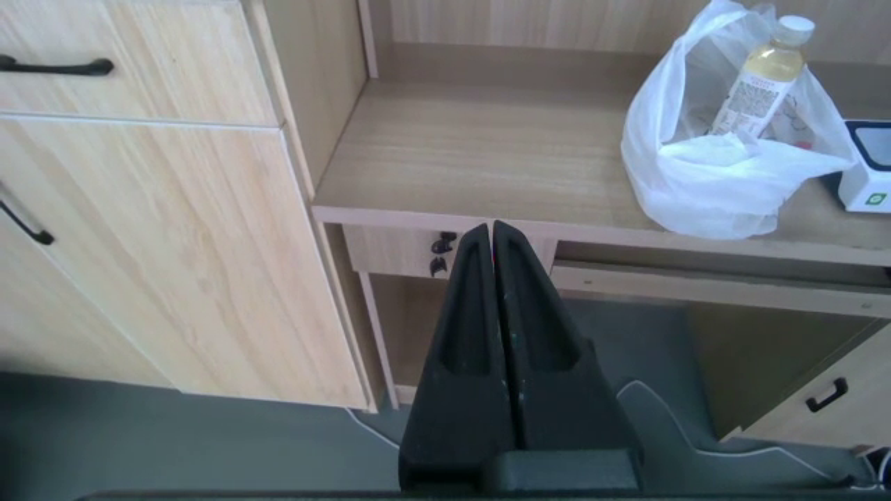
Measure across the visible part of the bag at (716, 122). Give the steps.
Real size ~ 22.2 cm
Edge pixels: (670, 49), (776, 217)
Size in the image = sqrt((776 - 670)**2 + (217 - 49)**2) = 199 px
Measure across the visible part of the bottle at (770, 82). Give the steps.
Real size ~ 5.5 cm
Edge pixels: (744, 66), (786, 92)
Size in the image = sqrt((786 - 744)**2 + (92 - 66)**2) = 49 px
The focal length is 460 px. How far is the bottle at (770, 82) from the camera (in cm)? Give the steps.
Distance from the camera = focal length * real size / size in the image = 460 * 5.5 / 49 = 51.6 cm
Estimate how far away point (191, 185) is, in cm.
51.1
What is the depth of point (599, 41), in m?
0.74
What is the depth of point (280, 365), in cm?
81.8
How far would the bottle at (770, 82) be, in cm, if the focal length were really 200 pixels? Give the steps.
Distance from the camera = focal length * real size / size in the image = 200 * 5.5 / 49 = 22.4 cm
